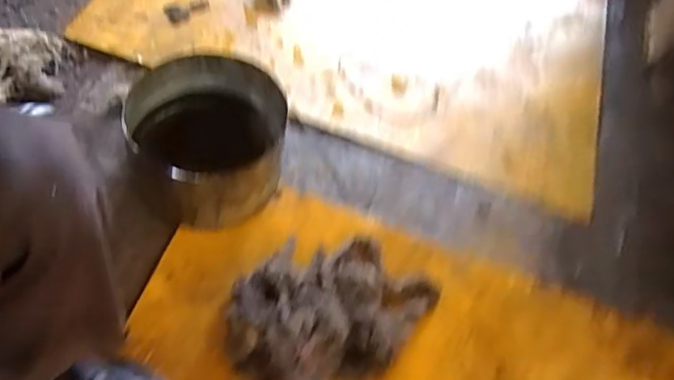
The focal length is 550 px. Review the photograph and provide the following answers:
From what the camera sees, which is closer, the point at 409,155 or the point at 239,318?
the point at 239,318

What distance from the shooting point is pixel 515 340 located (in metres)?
0.834

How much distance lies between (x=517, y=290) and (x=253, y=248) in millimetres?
388

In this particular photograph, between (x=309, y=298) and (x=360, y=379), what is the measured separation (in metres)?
0.123

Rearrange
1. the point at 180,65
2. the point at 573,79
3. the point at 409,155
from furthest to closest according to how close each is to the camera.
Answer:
the point at 573,79, the point at 409,155, the point at 180,65

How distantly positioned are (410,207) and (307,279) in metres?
0.234

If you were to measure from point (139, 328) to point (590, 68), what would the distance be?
3.094 feet

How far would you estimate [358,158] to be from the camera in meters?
0.959

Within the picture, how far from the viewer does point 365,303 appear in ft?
2.543

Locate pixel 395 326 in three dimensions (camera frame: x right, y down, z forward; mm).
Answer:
(72, 186, 786)

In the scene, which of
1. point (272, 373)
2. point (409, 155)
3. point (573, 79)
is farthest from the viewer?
point (573, 79)

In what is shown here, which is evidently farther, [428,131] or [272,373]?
[428,131]

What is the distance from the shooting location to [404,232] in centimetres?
89.5

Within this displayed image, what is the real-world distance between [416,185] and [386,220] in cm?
10.0

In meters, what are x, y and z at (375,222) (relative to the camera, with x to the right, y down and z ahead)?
(0.053, 0.050, 0.897)

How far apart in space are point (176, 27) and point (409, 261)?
61.2 centimetres

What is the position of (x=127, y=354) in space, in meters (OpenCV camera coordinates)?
(-0.284, 0.223, 0.708)

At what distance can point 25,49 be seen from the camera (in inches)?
34.31

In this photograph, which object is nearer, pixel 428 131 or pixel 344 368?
pixel 344 368

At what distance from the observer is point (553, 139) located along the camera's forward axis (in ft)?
3.453

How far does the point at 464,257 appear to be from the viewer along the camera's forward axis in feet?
2.903

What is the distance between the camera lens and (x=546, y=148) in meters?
1.042

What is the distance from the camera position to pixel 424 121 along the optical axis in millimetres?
1011
